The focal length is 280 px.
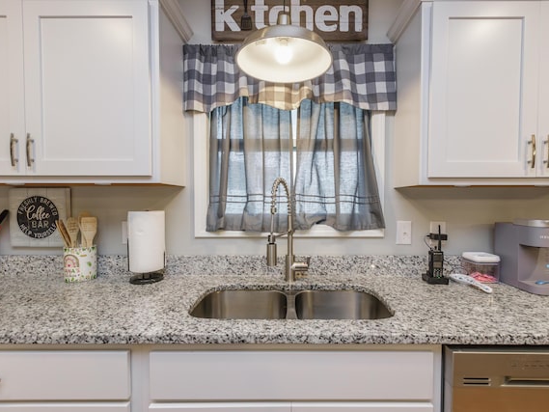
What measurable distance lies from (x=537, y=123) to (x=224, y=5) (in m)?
1.52

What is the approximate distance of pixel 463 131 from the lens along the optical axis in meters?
1.11

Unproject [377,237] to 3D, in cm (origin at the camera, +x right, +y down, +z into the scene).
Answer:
(54, 17, 145)

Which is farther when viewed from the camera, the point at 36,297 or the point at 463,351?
the point at 36,297

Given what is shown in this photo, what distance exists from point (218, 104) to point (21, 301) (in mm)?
1132

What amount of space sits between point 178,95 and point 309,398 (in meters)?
1.35

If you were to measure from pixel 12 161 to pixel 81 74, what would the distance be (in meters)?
0.44

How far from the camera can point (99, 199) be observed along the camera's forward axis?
1496 millimetres

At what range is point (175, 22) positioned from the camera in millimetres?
1306

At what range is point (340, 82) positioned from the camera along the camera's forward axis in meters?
1.40

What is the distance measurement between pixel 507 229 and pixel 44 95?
6.73 feet

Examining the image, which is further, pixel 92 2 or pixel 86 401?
pixel 92 2

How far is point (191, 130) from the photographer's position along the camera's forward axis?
4.86ft

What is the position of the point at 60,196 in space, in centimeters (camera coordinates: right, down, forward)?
(-107, -5, 148)

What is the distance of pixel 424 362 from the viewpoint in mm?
830

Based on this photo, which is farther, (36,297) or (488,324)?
(36,297)

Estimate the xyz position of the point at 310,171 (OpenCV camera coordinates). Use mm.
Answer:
(186, -178, 1453)

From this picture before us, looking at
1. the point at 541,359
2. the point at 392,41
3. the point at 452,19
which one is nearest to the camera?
the point at 541,359

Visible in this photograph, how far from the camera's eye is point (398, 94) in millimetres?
1385

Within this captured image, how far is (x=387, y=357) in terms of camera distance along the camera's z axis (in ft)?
2.73

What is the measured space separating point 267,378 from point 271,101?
1.16 m

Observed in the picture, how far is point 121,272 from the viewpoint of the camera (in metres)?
1.46

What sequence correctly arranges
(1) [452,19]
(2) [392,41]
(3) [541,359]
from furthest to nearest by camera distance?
(2) [392,41]
(1) [452,19]
(3) [541,359]
